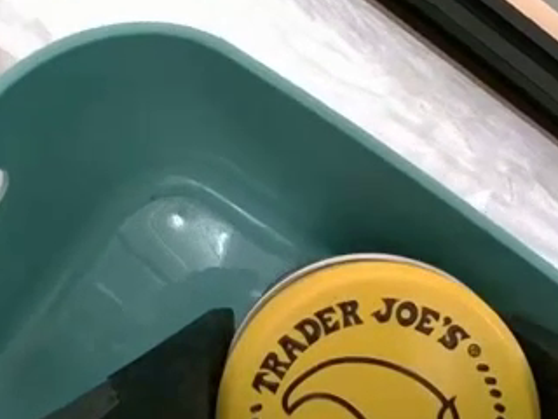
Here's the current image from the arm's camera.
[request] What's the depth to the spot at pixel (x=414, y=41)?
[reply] 21.9 cm from the camera.
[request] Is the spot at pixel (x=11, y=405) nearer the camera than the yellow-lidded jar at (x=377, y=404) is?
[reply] no
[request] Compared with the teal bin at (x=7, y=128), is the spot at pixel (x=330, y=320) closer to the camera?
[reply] yes
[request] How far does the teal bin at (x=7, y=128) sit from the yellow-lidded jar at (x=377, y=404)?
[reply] I'd say 9.3 cm.
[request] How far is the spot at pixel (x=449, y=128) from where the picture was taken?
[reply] That's 21.5 cm.
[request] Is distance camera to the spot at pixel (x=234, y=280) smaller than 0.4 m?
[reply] yes
